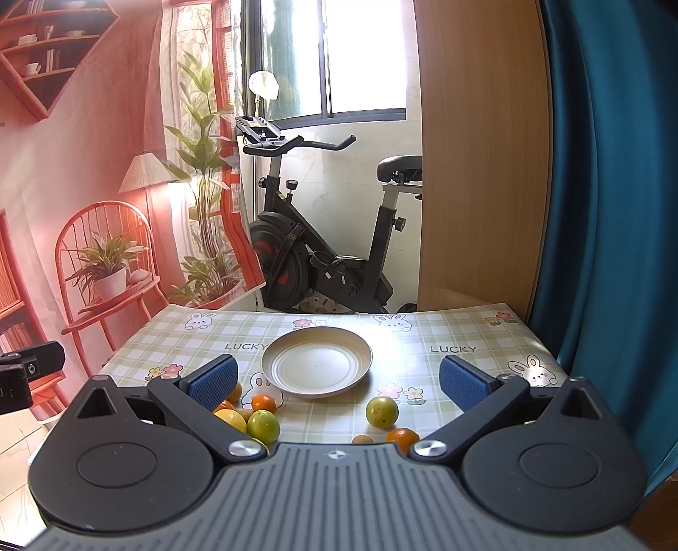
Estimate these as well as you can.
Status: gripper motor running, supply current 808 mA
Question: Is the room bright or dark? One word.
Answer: Bright

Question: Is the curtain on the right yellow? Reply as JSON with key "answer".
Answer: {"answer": "no"}

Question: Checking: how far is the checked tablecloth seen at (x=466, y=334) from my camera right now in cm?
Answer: Roughly 65.5 cm

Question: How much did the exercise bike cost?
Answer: Can't tell from the photo.

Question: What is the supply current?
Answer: The supply current is 808 mA.

